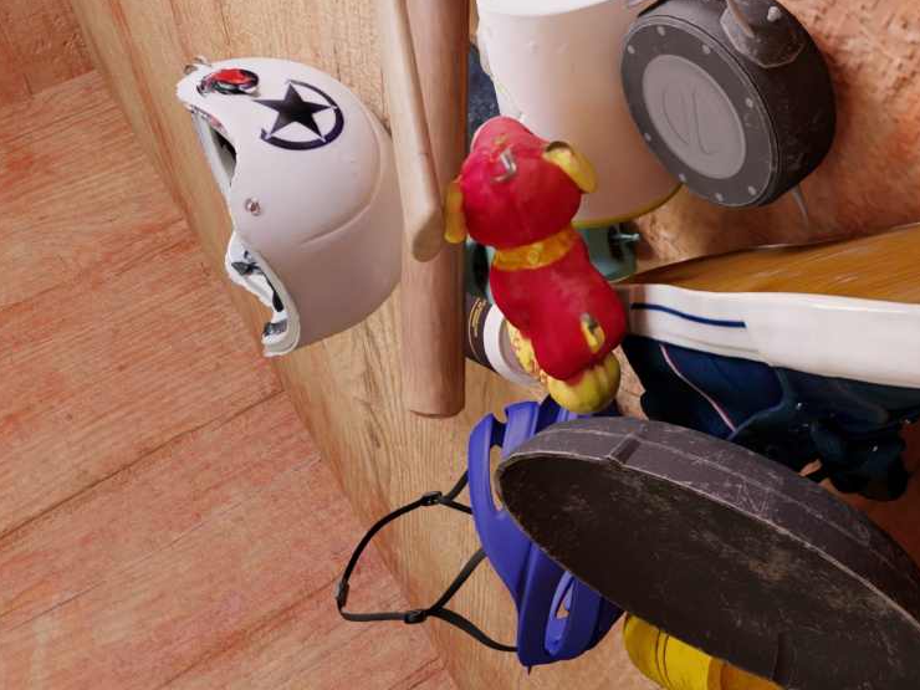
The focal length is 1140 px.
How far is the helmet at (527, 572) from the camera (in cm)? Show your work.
Edges: (338, 608), (619, 608)
True size ≈ 19.8 cm
Size in the image = 619 − 338 = 281 px
Distance from the camera = focal length × true size / size in the image = 1140 × 19.8 / 281 = 80.3 cm
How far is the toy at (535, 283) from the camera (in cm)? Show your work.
Edges: (503, 115), (567, 409)
True size ≈ 13.0 cm
Size in the image = √((567 − 503)² + (409 − 115)²) = 301 px
Distance from the camera = focal length × true size / size in the image = 1140 × 13.0 / 301 = 49.2 cm
